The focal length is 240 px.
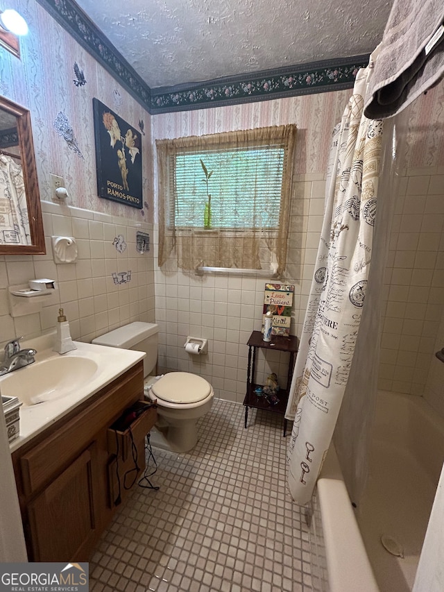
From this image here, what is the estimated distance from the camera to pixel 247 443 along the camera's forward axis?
1.65 metres

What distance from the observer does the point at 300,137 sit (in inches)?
64.5

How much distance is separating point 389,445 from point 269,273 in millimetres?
1360

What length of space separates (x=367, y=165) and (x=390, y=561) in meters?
1.58

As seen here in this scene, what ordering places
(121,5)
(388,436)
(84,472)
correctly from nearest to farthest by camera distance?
(84,472) → (121,5) → (388,436)

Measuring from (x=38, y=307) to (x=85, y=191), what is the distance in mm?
704

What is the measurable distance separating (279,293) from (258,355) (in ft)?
1.83

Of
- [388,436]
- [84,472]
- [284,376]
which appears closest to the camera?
[84,472]

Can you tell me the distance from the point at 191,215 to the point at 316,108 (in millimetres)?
1099

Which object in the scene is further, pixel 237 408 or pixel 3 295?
pixel 237 408

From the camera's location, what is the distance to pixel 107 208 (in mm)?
1530

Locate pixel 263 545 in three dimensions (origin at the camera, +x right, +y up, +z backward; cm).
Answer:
(19, -114, -109)

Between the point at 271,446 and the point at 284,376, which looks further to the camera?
the point at 284,376

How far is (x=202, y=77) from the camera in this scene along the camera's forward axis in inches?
65.4

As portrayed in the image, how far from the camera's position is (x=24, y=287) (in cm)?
108

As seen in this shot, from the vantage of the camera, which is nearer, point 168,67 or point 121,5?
point 121,5

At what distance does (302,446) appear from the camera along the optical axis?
40.8 inches

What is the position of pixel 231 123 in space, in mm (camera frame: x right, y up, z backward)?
(68, 1251, -1732)

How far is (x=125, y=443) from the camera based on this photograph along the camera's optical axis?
102 cm

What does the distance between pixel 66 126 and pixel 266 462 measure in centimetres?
222

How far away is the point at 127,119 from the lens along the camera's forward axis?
1.62 meters

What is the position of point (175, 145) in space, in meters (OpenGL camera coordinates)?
(-0.35, 1.14, -1.80)

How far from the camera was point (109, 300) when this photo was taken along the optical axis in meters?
1.60
